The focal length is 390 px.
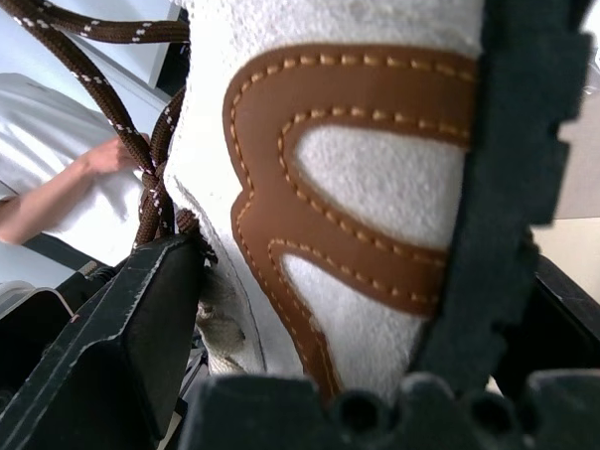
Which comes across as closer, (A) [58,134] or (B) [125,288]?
(B) [125,288]

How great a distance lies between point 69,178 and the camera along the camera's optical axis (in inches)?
34.07

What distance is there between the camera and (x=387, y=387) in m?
0.06

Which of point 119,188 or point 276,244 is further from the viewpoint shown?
point 119,188

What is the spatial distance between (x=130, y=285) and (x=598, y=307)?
0.08 metres

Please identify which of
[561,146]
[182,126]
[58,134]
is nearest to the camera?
[561,146]

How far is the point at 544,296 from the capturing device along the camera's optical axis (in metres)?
0.07

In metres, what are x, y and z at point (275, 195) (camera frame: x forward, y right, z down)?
(0.064, -0.004, -0.005)

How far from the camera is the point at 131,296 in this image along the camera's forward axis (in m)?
0.06

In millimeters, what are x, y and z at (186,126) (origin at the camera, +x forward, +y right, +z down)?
(79, -23, -20)

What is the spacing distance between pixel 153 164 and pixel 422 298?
0.258 feet

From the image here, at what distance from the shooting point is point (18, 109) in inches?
35.28

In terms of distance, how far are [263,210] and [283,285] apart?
0.01m

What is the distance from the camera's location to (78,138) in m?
0.93

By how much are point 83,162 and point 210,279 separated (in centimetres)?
90.8

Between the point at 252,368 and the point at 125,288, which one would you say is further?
the point at 252,368

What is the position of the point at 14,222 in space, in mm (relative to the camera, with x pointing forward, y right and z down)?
(871, -639, -7)

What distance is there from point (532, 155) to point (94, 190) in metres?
0.99

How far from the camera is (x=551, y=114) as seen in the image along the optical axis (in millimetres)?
50

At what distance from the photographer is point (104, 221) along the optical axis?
36.40 inches

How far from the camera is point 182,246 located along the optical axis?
0.08 m

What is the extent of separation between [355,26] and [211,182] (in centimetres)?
3.9

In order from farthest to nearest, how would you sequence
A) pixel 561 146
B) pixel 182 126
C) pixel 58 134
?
pixel 58 134 → pixel 182 126 → pixel 561 146
